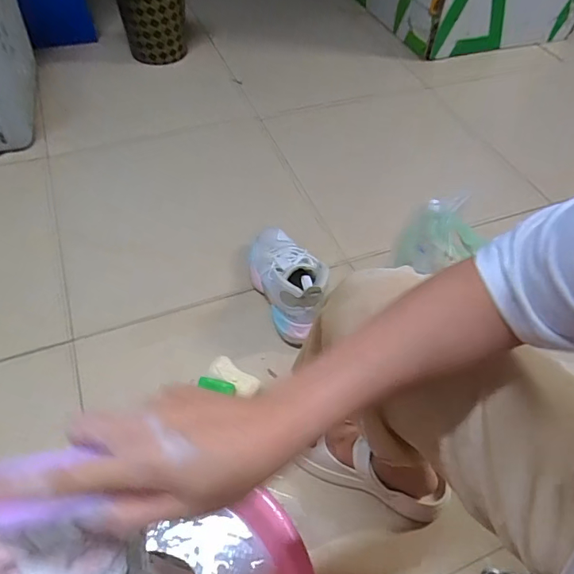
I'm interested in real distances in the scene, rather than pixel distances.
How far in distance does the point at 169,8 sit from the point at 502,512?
169.0 cm

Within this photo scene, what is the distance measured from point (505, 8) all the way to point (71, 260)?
68.05 inches

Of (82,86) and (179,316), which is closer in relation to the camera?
(179,316)

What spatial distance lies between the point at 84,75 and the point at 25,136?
0.50 metres

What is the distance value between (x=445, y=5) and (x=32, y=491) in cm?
177.5

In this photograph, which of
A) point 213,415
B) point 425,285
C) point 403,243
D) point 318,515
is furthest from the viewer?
point 403,243

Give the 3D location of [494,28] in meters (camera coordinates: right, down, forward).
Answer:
(0.781, -0.973, 1.717)

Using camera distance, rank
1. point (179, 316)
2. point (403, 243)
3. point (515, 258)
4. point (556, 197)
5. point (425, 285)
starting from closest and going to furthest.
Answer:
point (515, 258) → point (425, 285) → point (403, 243) → point (179, 316) → point (556, 197)

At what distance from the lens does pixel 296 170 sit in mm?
1782

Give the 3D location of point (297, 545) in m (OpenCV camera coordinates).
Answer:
(0.013, 0.316, 0.562)

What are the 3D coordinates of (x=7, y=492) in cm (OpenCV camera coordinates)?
(-14.2, 10.5, 23.5)

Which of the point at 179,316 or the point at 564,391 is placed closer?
the point at 564,391

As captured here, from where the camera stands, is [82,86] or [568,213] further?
[82,86]

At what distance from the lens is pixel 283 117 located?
1.53 metres

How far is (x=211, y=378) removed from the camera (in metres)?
0.78

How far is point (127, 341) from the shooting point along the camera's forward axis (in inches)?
35.72

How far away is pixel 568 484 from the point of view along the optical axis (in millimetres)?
404

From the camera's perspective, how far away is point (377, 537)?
715 mm

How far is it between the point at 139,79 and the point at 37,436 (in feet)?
4.30

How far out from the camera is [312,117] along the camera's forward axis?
1.52 m

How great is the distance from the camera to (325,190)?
1.89m

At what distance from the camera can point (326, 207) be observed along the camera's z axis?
198.9 centimetres

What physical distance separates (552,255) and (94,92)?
66.36 inches
